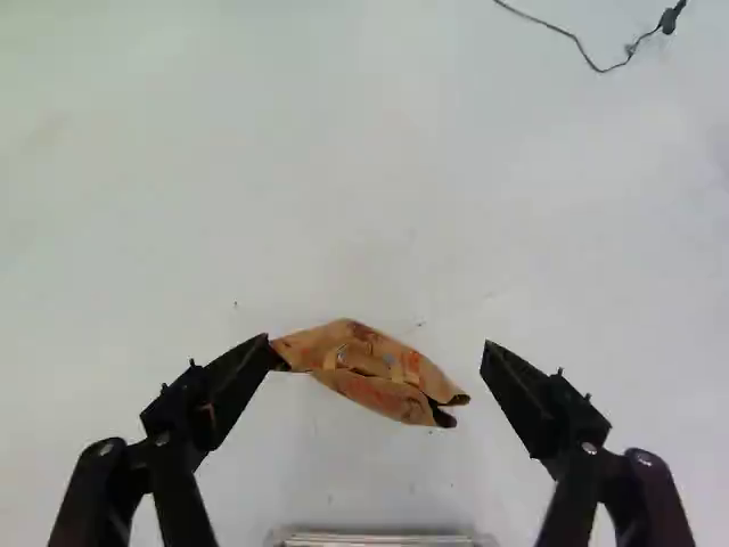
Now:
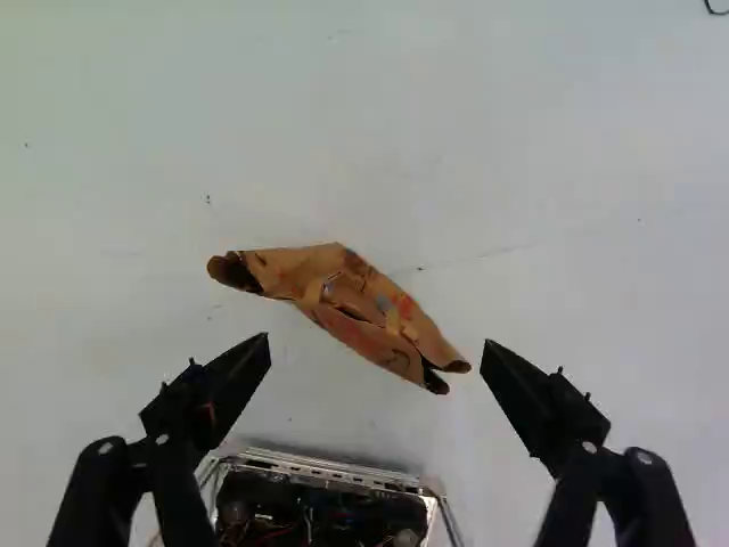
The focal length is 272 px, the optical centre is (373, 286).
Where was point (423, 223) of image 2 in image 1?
[413, 287]
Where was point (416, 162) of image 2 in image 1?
[396, 241]
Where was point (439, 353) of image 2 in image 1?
[442, 392]
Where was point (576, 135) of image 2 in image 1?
[518, 191]
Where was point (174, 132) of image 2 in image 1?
[207, 261]
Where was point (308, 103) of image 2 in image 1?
[304, 218]
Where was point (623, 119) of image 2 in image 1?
[553, 169]
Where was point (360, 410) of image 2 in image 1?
[397, 474]
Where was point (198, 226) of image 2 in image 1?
[231, 329]
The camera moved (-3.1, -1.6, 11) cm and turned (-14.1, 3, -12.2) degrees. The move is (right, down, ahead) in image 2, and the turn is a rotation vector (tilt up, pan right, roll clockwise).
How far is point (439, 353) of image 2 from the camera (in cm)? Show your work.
Match in image 1: (442, 392)
Lens distortion: small
Corrected for the turn = (442, 392) rotated by (14.1, -3, 12.2) degrees = (408, 330)
Parallax in x = 408 − 439 = -31 px
Pixels from centre = 408 − 373 = 35 px
Depth = (focal length × move right − pixels from centre × move ahead) / parallax = (272 × (-3.1) − 35 × 11) / (-31) = (-843.2 − 385) / (-31) = -1228.2 / (-31) = 39.6 cm
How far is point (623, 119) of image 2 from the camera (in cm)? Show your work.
Match in image 1: (553, 169)
Lens distortion: too large to triangulate
Depth by eye ≈ 68.6 cm
